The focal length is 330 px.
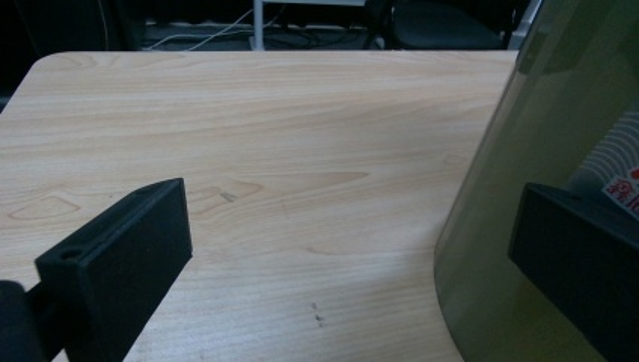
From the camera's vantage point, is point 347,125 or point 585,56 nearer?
point 585,56

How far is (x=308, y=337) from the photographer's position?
14.3 centimetres

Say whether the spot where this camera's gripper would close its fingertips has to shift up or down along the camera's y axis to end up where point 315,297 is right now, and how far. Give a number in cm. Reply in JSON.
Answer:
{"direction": "down", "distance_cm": 4.8}

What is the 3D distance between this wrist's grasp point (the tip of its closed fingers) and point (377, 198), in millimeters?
100

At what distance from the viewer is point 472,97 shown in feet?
1.07

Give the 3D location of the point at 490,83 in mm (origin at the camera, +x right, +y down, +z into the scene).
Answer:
(186, -106, 354)

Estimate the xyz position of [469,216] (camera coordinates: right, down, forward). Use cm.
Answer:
(6.0, 1.4, 13.1)

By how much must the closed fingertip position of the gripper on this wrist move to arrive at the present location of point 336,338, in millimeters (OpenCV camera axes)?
(-2, 62, 31)

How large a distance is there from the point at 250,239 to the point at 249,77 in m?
0.18

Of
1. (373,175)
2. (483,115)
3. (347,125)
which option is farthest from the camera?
(483,115)

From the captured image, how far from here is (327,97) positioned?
293 millimetres

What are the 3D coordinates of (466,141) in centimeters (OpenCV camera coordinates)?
(12.1, -3.3, 26.9)

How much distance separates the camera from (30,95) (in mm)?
245

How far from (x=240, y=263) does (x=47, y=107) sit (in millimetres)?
198

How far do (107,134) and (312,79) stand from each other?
0.586 ft

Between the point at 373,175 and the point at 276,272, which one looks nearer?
the point at 276,272

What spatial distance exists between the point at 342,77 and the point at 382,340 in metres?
0.25

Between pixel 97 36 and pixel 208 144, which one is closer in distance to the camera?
pixel 208 144

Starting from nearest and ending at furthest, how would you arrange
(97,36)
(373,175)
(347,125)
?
(373,175), (347,125), (97,36)

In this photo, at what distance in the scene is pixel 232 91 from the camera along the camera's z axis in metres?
0.28

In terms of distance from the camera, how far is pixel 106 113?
0.24 meters

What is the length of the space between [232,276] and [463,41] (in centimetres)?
101.8

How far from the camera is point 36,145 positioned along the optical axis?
0.21 meters

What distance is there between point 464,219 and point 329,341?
0.08 metres

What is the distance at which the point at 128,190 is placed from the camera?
0.19 meters

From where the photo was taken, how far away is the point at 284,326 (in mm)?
146

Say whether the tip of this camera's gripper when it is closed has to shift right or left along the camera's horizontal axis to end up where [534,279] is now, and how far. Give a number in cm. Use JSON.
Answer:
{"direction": "right", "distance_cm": 4.5}
